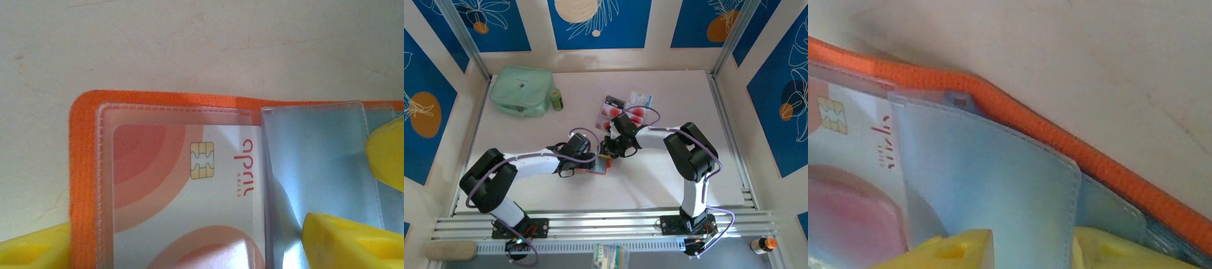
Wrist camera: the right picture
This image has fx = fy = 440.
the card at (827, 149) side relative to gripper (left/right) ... left
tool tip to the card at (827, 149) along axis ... 1.5in
